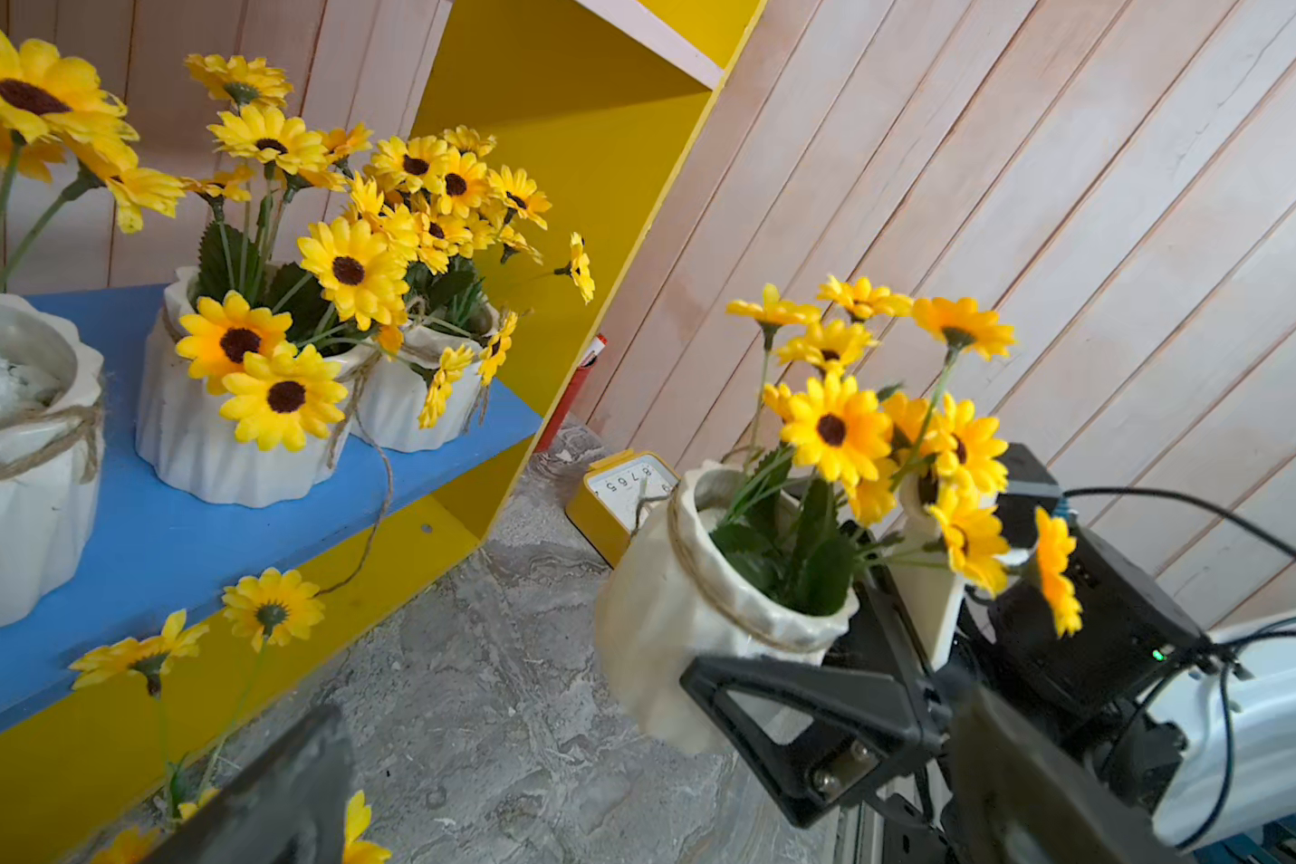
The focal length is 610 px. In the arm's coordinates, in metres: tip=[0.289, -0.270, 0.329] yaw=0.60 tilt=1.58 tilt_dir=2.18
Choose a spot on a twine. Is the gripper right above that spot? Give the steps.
Twine: pixel (676, 511)
Spot straight below the gripper: below the picture
Offset right in the picture: about 0.038 m
Offset up in the picture: about 0.133 m
Picture right, in the arm's axes = (cos(yaw), sin(yaw)) = (cos(0.60), sin(0.60)) = (0.825, 0.565)
Picture up, in the arm's axes = (-sin(yaw), cos(yaw)) = (-0.565, 0.825)
Move = offset right * picture right + offset up * picture up = 0.038 * (0.825, 0.565) + 0.133 * (-0.565, 0.825) = (-0.044, 0.131) m
Goal = tip + move = (0.289, -0.270) + (-0.044, 0.131) = (0.245, -0.139) m
Distance to move = sqrt((-0.044)^2 + 0.131^2) = 0.138 m
Lined up (within 0.02 m)? 0.138 >= 0.02, so no
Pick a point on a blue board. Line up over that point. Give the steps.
Blue board: pixel (156, 545)
Spot straight below the gripper: below the picture
Offset right in the picture: about -0.147 m
Offset up in the picture: about 0.136 m
Picture right, in the arm's axes = (cos(yaw), sin(yaw)) = (cos(0.60), sin(0.60)) = (0.825, 0.565)
Picture up, in the arm's axes = (-sin(yaw), cos(yaw)) = (-0.565, 0.825)
Move = offset right * picture right + offset up * picture up = -0.147 * (0.825, 0.565) + 0.136 * (-0.565, 0.825) = (-0.198, 0.029) m
Goal = tip + move = (0.289, -0.270) + (-0.198, 0.029) = (0.091, -0.241) m
Distance to move = sqrt((-0.198)^2 + 0.029^2) = 0.200 m
Lined up before the move (within 0.02 m)? 0.200 >= 0.02, so no
